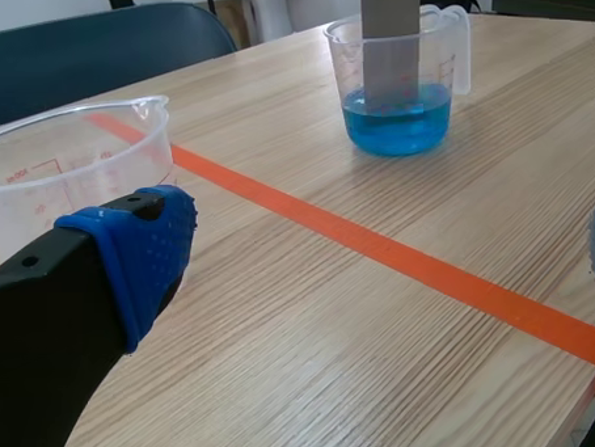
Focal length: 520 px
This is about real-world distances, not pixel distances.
Please give distance of point [67, 244] from point [558, 418].
=> Roughly 16.7cm
Could you estimate how far point [494, 443] is from the camera?
=> Roughly 16.8cm
Point [67, 244] vs point [537, 321], which is nearer the lens?
=> Point [67, 244]
Tell me the distance between the camera and point [558, 418].
=> Roughly 17.1cm
Which object has the greater depth, point [105, 167] or point [506, 180]?
=> Point [506, 180]
